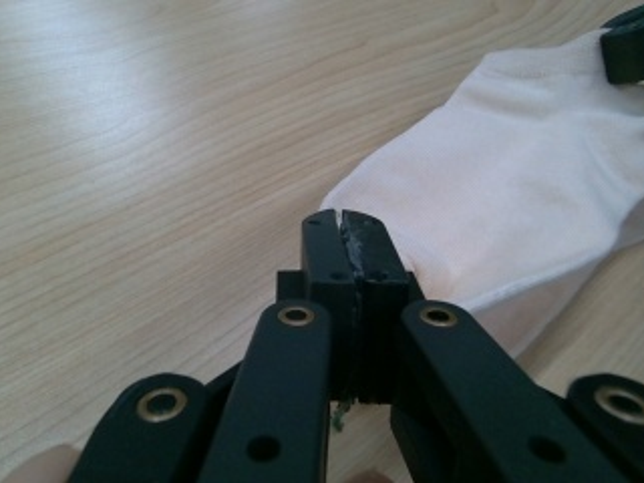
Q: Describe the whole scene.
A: A black gripper reaches in from the bottom of the view over a light wood-grain surface. A pale pinkish-white piece of fabric that looks like a sock lies beyond it, stretching toward the upper right. Part of another black object is visible at the top right, touching the fabric.
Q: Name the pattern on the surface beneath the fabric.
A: Light wood grain
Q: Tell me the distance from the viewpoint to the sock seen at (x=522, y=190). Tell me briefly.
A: That's 17.5 centimeters.
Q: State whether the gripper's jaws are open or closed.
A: The gripper's jaws are closed, with their tips pressed together.
